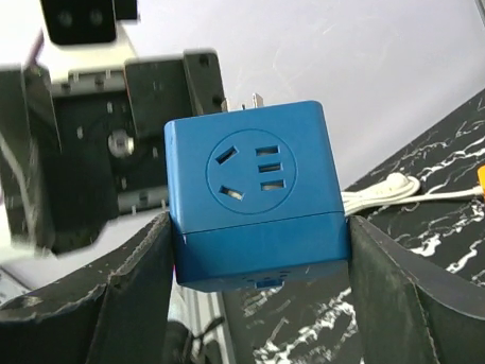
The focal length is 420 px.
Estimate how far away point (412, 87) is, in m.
0.80
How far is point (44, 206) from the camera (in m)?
0.21
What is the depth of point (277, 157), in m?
0.14
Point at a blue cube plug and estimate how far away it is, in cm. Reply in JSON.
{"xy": [257, 205], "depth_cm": 13.8}
